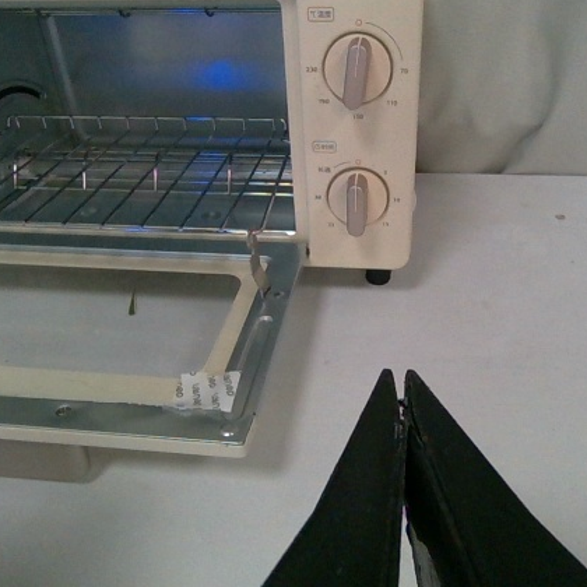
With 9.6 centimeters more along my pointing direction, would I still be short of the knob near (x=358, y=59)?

Yes

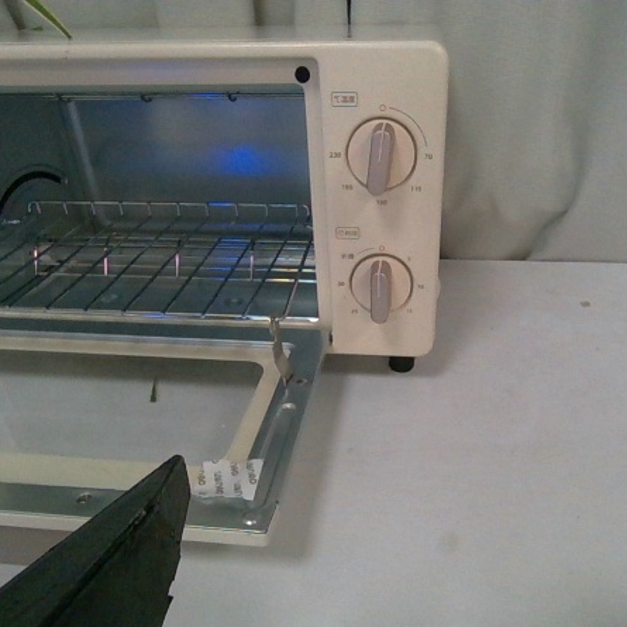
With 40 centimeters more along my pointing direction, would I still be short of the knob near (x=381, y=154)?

No

